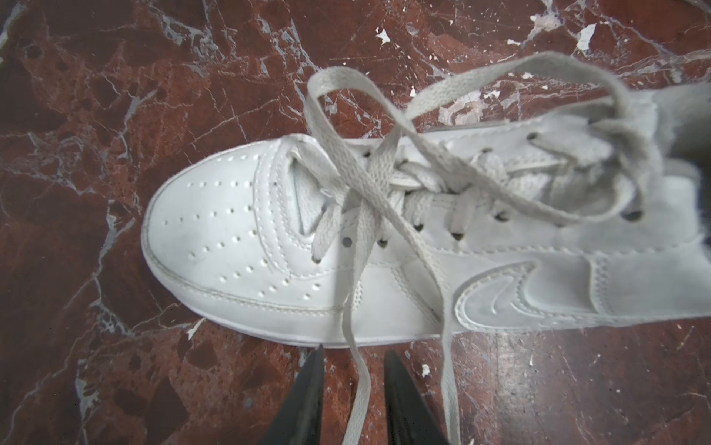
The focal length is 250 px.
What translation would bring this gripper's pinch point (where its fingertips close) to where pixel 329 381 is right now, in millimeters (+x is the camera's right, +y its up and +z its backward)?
(-13, -35, -49)

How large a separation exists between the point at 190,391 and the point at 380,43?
0.817 ft

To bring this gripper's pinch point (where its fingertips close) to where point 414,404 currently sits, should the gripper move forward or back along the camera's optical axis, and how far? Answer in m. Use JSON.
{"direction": "back", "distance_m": 0.028}

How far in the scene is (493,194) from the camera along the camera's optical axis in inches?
2.71

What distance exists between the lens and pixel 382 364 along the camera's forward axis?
14.5 centimetres

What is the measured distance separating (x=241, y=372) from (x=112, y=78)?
0.213 meters

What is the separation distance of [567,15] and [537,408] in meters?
0.267

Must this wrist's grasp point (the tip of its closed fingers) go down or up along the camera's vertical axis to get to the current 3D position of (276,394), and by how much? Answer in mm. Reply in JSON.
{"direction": "down", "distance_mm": 41}

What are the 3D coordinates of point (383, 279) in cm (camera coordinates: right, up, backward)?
(1.2, -2.1, -9.8)

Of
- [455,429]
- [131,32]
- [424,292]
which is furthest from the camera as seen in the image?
[131,32]

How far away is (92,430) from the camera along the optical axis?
0.137 meters

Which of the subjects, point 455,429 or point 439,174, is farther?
point 455,429

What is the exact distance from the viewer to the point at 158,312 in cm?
14.9

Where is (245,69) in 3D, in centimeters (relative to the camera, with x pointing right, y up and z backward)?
(-8.0, 10.5, -18.4)

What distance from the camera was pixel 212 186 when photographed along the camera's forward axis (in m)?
0.105

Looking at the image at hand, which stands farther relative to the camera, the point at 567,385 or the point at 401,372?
the point at 567,385

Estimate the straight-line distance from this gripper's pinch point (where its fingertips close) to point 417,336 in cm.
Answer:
3.5

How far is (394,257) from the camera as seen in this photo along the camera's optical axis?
0.093 m

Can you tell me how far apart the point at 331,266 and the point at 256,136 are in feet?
0.396

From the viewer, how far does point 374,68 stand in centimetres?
18.6

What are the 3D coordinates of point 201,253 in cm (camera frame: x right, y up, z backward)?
(-6.4, -1.2, -10.4)

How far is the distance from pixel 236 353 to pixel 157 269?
66 mm

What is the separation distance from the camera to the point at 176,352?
0.145 metres

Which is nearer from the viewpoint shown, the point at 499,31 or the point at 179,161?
the point at 179,161

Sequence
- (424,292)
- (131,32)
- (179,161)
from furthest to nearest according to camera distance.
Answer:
(131,32)
(179,161)
(424,292)

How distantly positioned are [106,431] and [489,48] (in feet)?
1.106

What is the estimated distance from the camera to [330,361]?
0.476 ft
